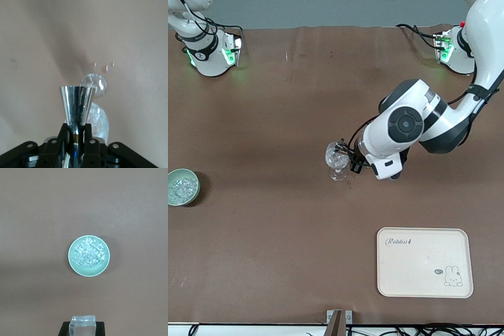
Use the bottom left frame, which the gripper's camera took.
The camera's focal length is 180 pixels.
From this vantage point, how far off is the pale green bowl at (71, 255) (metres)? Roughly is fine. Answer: 0.58 metres
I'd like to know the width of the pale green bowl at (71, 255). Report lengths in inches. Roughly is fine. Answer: 5 inches
